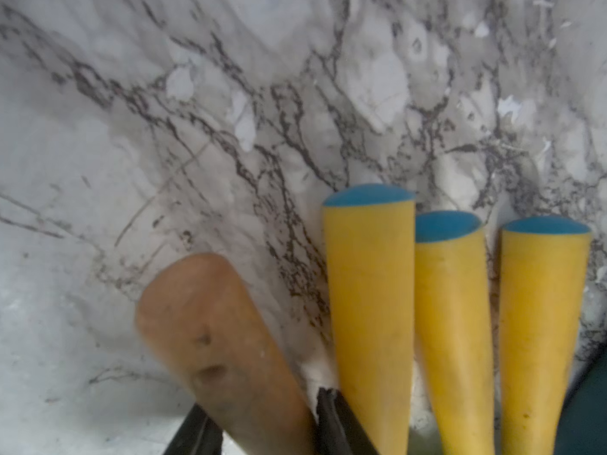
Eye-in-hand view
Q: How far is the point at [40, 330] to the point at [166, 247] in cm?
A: 3.8 centimetres
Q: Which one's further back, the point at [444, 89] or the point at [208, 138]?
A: The point at [444, 89]
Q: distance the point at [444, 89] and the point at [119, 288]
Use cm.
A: 12.1 centimetres
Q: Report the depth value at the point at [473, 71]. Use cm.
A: 11.3 centimetres
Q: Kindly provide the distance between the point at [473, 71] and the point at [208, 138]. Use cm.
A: 9.7 centimetres
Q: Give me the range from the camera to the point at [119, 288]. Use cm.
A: 7.4 centimetres
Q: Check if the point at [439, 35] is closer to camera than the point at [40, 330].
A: No
